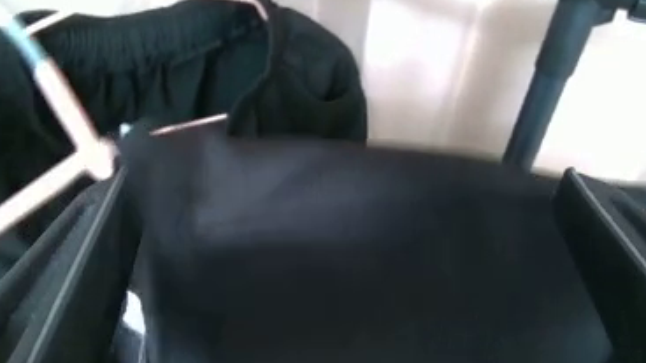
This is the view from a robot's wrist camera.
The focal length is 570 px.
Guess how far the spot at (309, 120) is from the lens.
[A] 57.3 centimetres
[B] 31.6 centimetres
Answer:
[A]
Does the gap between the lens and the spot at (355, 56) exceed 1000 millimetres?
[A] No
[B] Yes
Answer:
[A]
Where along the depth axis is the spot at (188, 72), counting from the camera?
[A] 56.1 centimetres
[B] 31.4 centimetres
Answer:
[A]
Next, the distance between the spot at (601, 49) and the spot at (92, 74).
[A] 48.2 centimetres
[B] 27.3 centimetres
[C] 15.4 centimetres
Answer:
[A]
